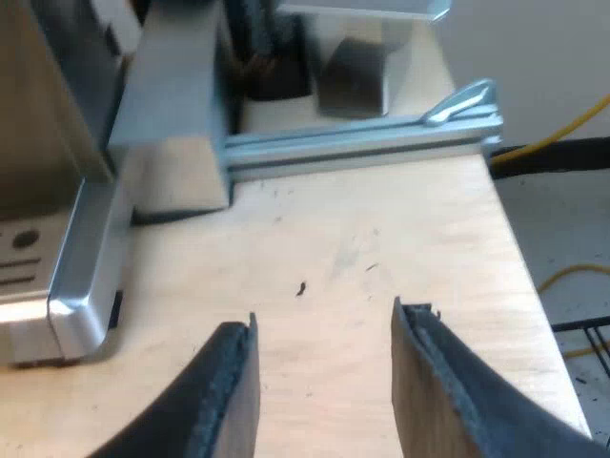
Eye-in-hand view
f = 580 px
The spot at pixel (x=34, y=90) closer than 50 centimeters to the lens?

Yes.

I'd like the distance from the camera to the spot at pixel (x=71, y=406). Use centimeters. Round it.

37 centimeters or so.

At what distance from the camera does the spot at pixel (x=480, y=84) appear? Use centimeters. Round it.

The spot at pixel (x=480, y=84) sits about 50 centimeters away.

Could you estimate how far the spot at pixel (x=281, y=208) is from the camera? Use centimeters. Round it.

It's 49 centimeters away.

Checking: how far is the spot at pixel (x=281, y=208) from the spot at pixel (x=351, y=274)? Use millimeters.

Best guess: 96 millimeters.

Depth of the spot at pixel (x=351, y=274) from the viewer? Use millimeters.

Somewhere near 430 millimeters.

